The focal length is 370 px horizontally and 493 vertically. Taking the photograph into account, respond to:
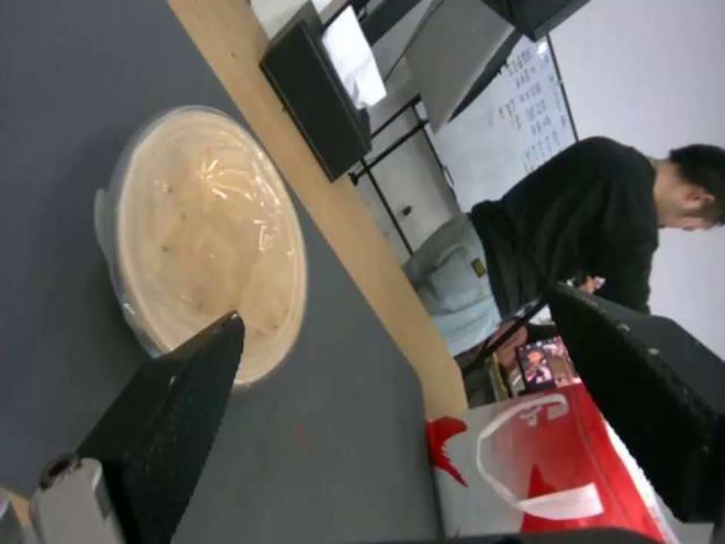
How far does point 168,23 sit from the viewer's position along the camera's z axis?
405 mm

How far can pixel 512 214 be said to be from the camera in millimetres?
1259

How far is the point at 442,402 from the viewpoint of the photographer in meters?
0.83

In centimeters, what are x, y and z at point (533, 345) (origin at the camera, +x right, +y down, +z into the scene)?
(91.2, 27.6, 195.4)

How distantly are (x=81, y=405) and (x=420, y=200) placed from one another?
2967 mm

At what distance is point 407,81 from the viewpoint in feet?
8.69

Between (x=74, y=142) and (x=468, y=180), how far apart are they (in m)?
2.71

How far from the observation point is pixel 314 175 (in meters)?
0.63

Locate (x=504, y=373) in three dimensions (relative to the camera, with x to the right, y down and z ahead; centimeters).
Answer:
(75.5, 38.5, 194.4)

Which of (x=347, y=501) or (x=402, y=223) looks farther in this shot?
(x=402, y=223)

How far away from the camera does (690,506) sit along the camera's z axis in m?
0.07

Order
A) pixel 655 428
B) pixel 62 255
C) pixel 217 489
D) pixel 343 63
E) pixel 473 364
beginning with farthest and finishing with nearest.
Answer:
pixel 473 364 → pixel 343 63 → pixel 217 489 → pixel 62 255 → pixel 655 428

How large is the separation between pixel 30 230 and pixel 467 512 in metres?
0.55

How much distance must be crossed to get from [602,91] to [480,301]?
191.6 centimetres

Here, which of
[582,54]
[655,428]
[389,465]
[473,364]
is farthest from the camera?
[582,54]

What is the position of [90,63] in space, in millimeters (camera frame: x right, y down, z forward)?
(-217, -128, 293)

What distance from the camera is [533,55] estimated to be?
7.692 ft

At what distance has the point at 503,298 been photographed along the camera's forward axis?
1277 mm

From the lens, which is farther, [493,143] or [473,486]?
[493,143]

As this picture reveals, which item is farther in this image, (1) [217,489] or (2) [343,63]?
(2) [343,63]

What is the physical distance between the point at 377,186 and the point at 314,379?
8.780 ft

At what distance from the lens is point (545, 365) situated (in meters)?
1.86

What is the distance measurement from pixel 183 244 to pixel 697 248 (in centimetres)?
386.6
